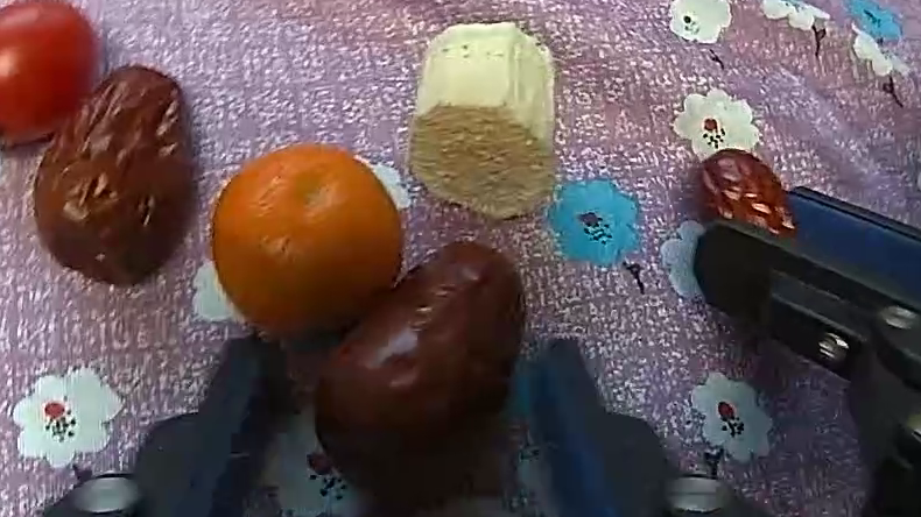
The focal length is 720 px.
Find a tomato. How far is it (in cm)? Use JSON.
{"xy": [25, 73], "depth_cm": 12.8}
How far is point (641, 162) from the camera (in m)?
0.164
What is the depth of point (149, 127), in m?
0.128
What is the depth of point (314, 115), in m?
0.157
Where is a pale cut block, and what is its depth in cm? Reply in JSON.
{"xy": [484, 89], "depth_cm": 13.0}
